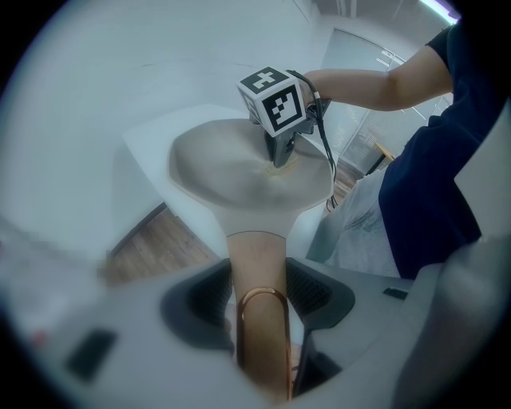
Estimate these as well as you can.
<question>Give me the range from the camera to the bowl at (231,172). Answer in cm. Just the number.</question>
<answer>28.7</answer>
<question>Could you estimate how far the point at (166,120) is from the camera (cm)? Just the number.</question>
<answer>46.5</answer>
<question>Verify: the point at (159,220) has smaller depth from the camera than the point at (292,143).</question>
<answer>no</answer>
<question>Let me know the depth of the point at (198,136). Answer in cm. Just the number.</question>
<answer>24.1</answer>
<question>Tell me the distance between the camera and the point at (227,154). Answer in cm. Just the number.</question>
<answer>29.9</answer>
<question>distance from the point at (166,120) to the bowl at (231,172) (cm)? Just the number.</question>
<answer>56.9</answer>
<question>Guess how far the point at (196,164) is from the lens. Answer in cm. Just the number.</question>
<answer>24.1</answer>
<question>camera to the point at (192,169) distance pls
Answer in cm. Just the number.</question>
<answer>22.9</answer>
